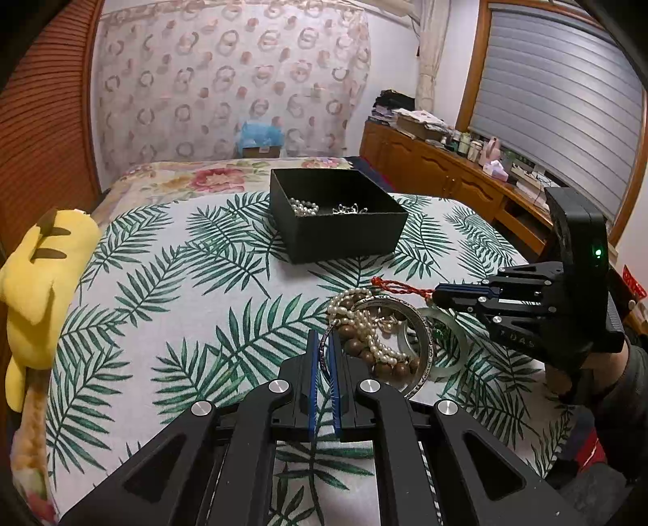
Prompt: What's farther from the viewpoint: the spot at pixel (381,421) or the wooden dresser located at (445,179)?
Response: wooden dresser located at (445,179)

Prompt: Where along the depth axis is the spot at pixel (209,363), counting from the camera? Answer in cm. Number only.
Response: 15.8

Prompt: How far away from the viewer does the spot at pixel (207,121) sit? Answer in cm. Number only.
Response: 153.4

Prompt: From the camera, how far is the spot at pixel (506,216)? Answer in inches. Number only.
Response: 41.5

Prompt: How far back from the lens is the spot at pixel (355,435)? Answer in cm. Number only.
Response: 6.7

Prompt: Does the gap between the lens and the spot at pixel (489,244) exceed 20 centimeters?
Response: yes

